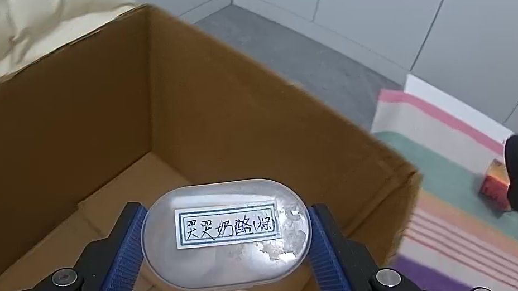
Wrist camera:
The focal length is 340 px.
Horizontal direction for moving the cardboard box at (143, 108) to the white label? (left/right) right
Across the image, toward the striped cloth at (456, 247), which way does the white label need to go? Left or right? right
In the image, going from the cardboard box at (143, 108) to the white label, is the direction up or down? down
